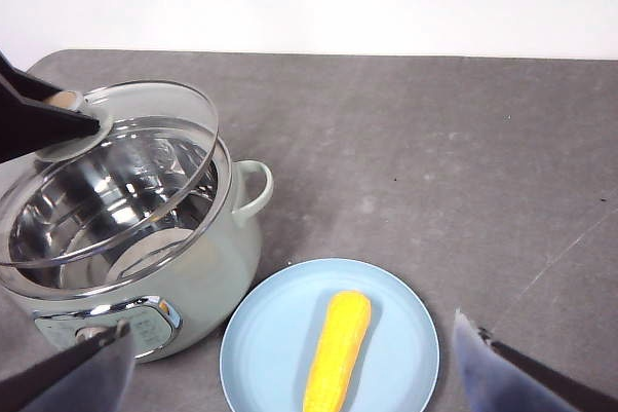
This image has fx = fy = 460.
TCP lateral offset to the lid (cm): left 15.4
TCP lateral offset to the corn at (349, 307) (cm): right 4.9
TCP lateral offset to the plate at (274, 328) (cm): left 2.3
